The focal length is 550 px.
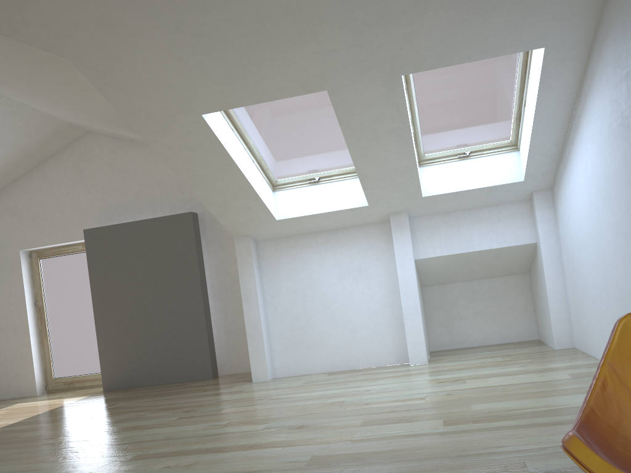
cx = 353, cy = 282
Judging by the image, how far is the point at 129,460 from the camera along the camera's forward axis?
11.7 feet

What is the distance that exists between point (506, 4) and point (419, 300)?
10.9 feet

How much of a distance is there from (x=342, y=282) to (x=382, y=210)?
0.98 meters

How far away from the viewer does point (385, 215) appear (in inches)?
244

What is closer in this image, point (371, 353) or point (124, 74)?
point (124, 74)

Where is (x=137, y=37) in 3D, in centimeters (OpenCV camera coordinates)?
(-145, -165, 368)

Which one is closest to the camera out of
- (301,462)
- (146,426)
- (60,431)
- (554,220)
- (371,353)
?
(301,462)

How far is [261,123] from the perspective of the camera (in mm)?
5167

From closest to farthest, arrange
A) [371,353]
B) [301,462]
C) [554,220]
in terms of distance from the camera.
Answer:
[301,462] → [554,220] → [371,353]

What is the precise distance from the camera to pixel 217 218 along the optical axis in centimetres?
600

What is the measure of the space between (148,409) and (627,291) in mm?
4470

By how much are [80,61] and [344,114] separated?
197 centimetres

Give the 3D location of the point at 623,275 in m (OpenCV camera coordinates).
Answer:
(1.99, -0.05, 4.01)

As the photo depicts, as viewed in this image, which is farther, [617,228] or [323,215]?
[323,215]

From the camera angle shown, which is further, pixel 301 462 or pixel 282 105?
pixel 282 105

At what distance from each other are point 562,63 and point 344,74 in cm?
166

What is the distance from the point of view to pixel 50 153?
787 cm

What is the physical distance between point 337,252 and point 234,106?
7.94 ft

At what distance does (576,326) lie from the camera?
562 cm

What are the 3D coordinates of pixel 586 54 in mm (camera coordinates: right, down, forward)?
(1739, -1698, 4081)

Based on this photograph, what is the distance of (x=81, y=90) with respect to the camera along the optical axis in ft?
16.0

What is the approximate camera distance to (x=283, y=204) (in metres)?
6.11

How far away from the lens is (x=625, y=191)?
12.3 feet
